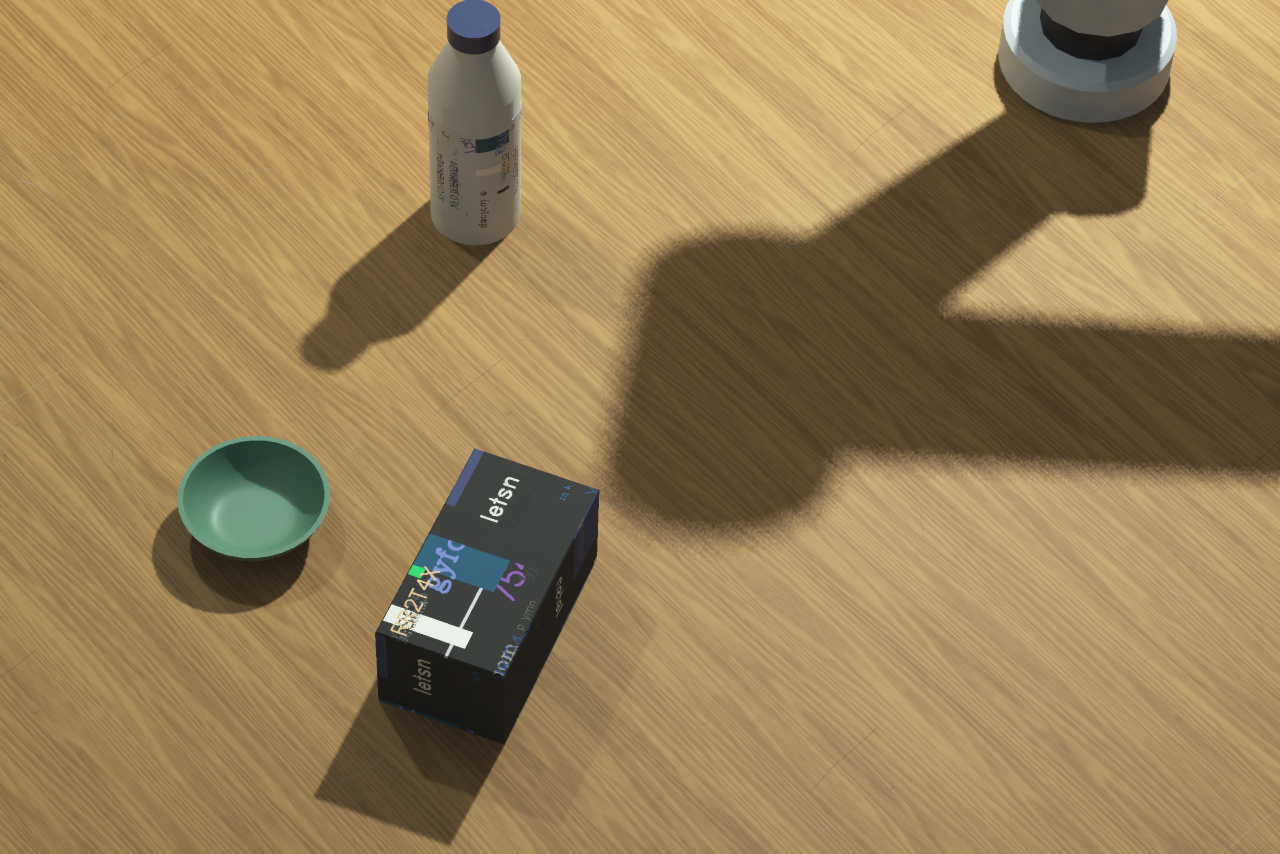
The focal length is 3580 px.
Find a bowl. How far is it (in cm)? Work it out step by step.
Position in the image: (253, 498)
Opposite edges: (177, 498), (329, 498)
Apparent size = 329 - 177 = 152 px
Actual size ~ 8.3 cm
Distance = focal length * actual size / apparent size = 3580 * 8.3 / 152 = 195.5 cm
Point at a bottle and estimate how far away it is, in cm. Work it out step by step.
Position in the image: (474, 129)
Opposite edges: (428, 122), (520, 122)
Apparent size = 520 - 428 = 92 px
Actual size ~ 5.2 cm
Distance = focal length * actual size / apparent size = 3580 * 5.2 / 92 = 202.3 cm
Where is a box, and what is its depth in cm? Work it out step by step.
Position in the image: (487, 596)
Opposite edges: (426, 716), (546, 473)
Apparent size = sqrt((546 - 426)**2 + (716 - 473)**2) = 271 px
Actual size ~ 14.4 cm
Distance = focal length * actual size / apparent size = 3580 * 14.4 / 271 = 190.2 cm
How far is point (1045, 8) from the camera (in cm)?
210.7
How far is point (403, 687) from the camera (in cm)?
187.7
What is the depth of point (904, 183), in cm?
213.4
